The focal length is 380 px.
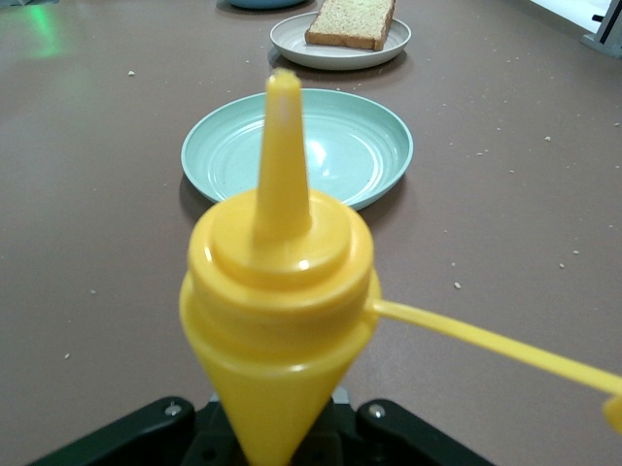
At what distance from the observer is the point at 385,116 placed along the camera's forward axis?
362 millimetres

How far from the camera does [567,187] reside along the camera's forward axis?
31.2cm

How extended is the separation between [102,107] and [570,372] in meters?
0.505

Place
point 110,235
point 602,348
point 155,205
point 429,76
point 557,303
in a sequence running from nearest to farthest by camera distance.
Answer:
point 602,348 → point 557,303 → point 110,235 → point 155,205 → point 429,76

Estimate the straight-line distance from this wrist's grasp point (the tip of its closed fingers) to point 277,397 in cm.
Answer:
9.2

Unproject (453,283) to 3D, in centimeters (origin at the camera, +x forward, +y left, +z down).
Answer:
(24.6, -9.2, 3.2)

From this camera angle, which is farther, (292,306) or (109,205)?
(109,205)

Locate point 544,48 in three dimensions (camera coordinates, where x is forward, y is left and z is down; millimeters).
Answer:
(531, -330, -267)

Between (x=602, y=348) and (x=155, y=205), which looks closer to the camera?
(x=602, y=348)

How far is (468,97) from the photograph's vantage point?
43.1cm

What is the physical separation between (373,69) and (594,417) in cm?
44.0

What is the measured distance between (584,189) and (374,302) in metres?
0.318

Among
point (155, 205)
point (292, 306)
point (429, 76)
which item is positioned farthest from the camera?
point (429, 76)

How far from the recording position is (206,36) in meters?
0.602

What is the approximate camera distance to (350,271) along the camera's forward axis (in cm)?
6.6

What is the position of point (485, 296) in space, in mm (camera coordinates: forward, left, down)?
(238, -109, 39)

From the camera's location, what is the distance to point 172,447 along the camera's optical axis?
0.103 meters

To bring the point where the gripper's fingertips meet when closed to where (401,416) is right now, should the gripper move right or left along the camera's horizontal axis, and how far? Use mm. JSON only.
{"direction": "right", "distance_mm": 37}

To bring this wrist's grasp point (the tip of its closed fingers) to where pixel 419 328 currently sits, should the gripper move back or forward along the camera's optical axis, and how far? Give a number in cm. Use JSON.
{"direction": "forward", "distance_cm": 5.9}

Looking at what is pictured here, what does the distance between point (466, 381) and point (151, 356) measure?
0.176 meters

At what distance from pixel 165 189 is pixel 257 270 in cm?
29.0

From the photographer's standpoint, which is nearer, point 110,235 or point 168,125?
point 110,235

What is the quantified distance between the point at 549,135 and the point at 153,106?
1.406 feet

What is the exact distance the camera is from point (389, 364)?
208mm

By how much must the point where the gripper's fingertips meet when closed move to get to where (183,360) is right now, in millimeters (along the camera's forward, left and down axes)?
(49, 63, 12)

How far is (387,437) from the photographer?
0.101 m

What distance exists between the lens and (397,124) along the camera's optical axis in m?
0.347
